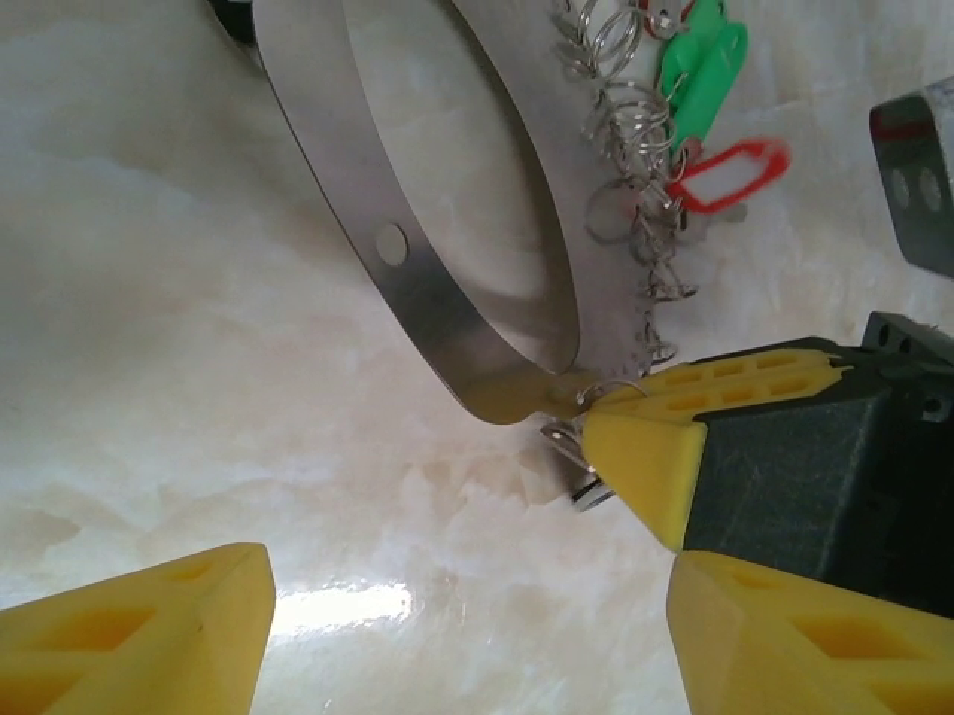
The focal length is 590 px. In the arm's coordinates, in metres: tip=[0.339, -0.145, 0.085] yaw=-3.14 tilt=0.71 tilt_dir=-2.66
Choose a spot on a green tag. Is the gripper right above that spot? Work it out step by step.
Green tag: pixel (701, 67)
Spot straight below the gripper: (301, 460)
Error right in the image ≈ 0.149 m
Error up in the image ≈ 0.122 m
Image right, in the arm's axes = (cos(yaw), sin(yaw)) = (cos(-3.14), sin(-3.14)) = (-1.000, -0.002)
Image up, in the arm's axes = (-sin(yaw), cos(yaw)) = (0.002, -1.000)
Move = error right × image right + error up × image up = 0.149 × (-1.000, -0.002) + 0.122 × (0.002, -1.000) = (-0.149, -0.122) m
Target = tip + move = (0.339, -0.145) + (-0.149, -0.122) = (0.190, -0.267) m
Length of the move = √((-0.149)² + (-0.122)²) = 0.193 m
Lined up (within 0.02 m)? 0.193 ≥ 0.02, so no
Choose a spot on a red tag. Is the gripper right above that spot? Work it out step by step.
Red tag: pixel (731, 167)
Spot straight below the gripper: (301, 460)
Error right in the image ≈ 0.181 m
Error up in the image ≈ 0.091 m
Image right, in the arm's axes = (cos(yaw), sin(yaw)) = (cos(-3.14), sin(-3.14)) = (-1.000, -0.002)
Image up, in the arm's axes = (-sin(yaw), cos(yaw)) = (0.002, -1.000)
Move = error right × image right + error up × image up = 0.181 × (-1.000, -0.002) + 0.091 × (0.002, -1.000) = (-0.181, -0.091) m
Target = tip + move = (0.339, -0.145) + (-0.181, -0.091) = (0.158, -0.236) m
Length of the move = √((-0.181)² + (-0.091)²) = 0.203 m
Lined up (within 0.02 m)? 0.203 ≥ 0.02, so no
